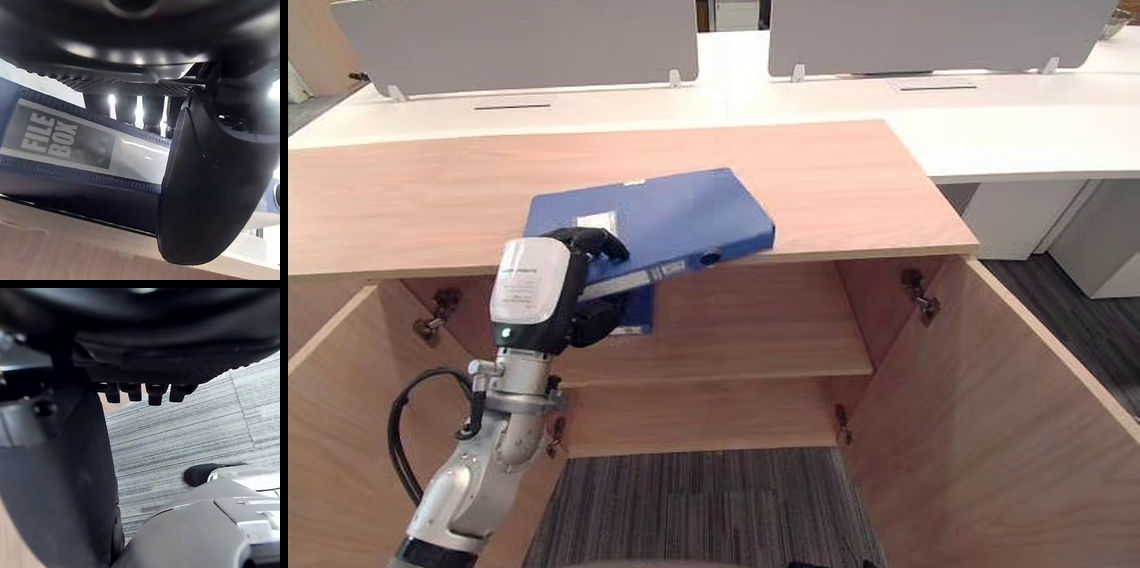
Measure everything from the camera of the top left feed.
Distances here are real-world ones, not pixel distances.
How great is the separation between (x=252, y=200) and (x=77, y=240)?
0.11 metres

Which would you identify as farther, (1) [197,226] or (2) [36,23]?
(1) [197,226]

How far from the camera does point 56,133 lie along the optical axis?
0.267 feet

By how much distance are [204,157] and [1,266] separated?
14.3 centimetres

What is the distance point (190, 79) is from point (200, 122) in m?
0.03

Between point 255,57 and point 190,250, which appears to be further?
point 190,250

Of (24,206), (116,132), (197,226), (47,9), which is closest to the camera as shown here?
(47,9)

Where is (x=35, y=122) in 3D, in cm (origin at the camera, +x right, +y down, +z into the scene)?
(-4.5, -0.8, 8.0)

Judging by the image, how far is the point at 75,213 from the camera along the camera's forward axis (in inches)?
4.86

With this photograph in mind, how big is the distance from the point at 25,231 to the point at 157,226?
0.09 m

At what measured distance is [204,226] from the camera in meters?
0.06

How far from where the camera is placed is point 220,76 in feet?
0.16

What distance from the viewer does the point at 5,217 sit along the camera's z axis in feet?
0.35

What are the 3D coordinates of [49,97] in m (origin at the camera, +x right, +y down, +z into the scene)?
(-0.041, -0.019, 0.084)

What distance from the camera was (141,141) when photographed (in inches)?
3.77

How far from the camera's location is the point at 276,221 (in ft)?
0.51

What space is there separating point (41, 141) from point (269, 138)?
8.5 cm

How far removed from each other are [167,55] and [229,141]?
1.13 inches

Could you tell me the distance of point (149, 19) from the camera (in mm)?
40

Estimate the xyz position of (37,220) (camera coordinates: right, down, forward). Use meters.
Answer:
(-0.065, 0.051, 0.112)

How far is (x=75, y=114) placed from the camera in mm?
86

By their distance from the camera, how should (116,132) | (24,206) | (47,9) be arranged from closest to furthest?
(47,9), (116,132), (24,206)

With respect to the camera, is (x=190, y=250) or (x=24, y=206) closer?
(x=190, y=250)
